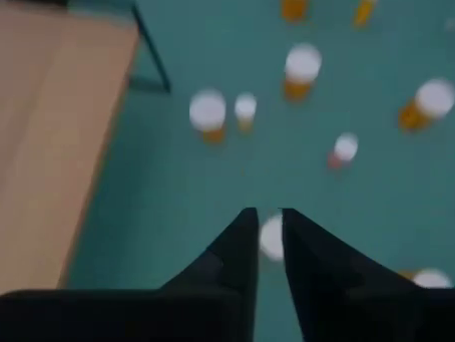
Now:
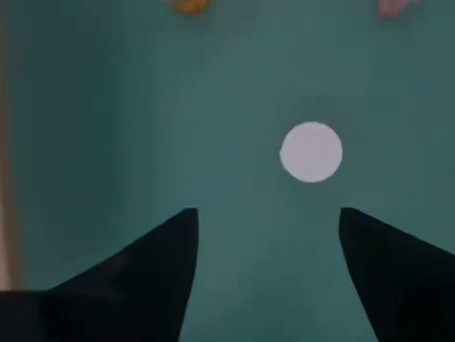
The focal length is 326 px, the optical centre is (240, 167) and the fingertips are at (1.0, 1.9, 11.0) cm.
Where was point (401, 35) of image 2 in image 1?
[338, 180]
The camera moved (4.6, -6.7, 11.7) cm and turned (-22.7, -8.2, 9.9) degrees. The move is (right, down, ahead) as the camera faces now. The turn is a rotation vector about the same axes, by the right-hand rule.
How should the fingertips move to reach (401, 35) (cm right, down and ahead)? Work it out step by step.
Same point in image 1: (338, 180)
Lens distortion: small, but the parallax is too slight for a reliable depth
Estimated depth: about 26.8 cm
Right of the camera: about 13.4 cm
Down from the camera: about -11.0 cm
From the fingertips = (right, down, depth) - fingertips = (13.4, -11.0, 26.8) - (1.0, 1.9, 11.0) = (12.4, -12.9, 15.8) cm
If I closed now, would that point be between the fingertips? no
